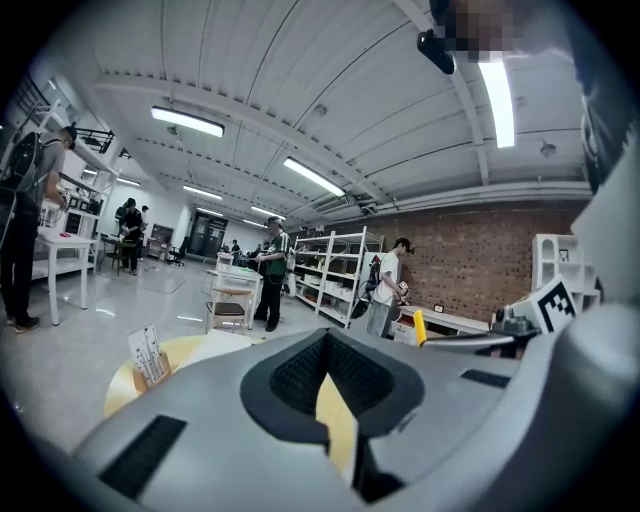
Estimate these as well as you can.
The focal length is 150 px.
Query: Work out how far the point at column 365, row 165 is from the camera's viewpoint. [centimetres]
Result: The depth is 232.3 centimetres.
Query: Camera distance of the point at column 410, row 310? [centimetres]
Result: It's 195.2 centimetres away.
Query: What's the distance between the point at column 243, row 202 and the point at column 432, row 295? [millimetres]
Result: Approximately 5700 millimetres.
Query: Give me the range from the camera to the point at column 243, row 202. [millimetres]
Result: Roughly 4636 millimetres.
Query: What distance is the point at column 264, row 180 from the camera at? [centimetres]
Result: Somewhere near 341.8 centimetres.
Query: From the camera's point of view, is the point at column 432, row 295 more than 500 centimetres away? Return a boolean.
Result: false
